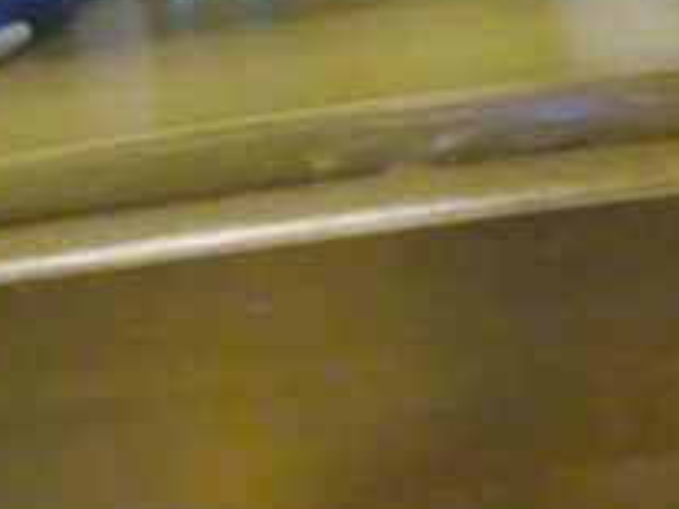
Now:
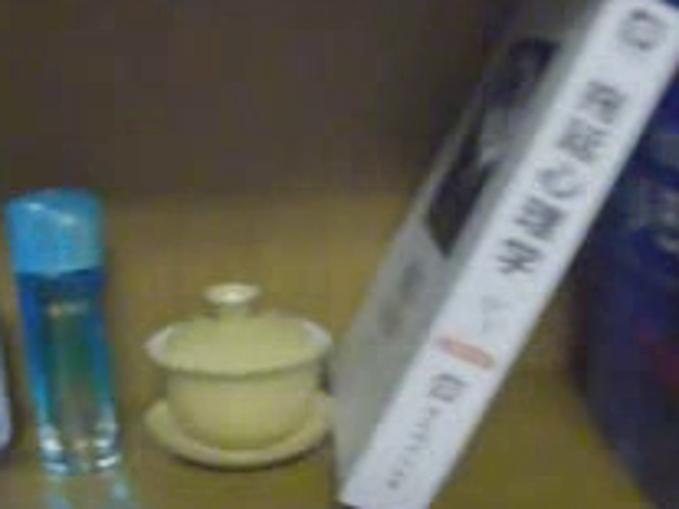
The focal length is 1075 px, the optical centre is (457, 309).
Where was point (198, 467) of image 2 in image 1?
out of view
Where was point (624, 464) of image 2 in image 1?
out of view
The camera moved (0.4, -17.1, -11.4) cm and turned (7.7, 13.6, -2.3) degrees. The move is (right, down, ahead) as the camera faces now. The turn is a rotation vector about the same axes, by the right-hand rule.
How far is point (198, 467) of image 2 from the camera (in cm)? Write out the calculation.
Same point in image 1: out of view, so can't triangulate
Depth ~ 46.9 cm
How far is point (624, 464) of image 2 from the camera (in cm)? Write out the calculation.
Same point in image 1: out of view, so can't triangulate
Depth ~ 46.6 cm
